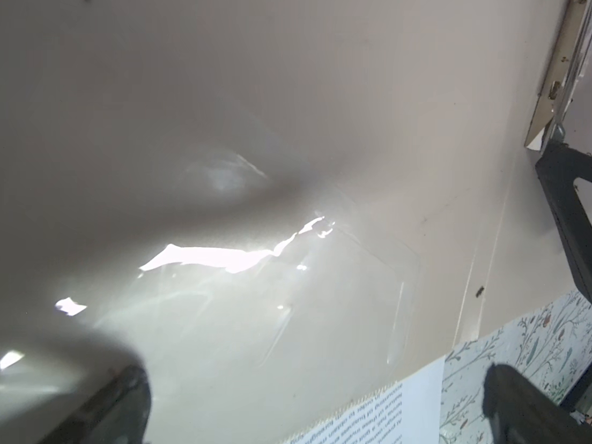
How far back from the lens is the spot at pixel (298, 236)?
Somewhere near 0.108 m.
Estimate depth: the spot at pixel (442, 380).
It's roughly 0.207 m from the lens.
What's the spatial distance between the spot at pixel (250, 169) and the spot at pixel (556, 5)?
About 0.135 m apart.
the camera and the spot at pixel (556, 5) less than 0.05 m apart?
no
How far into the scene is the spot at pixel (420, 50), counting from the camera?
I'd estimate 0.099 m.
